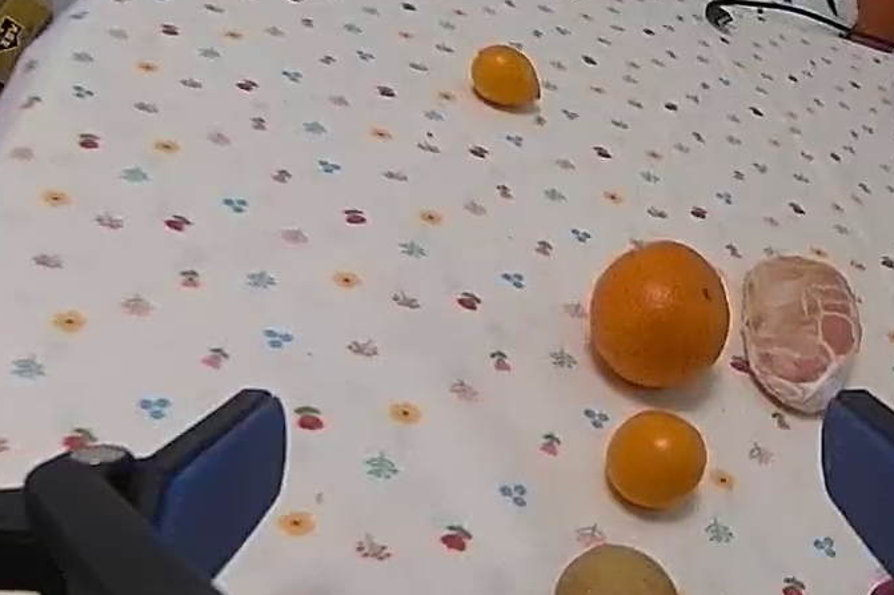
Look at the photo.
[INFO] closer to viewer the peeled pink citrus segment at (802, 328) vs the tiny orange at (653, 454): The tiny orange.
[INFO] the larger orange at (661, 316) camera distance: 27cm.
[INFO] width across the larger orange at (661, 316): 4cm.
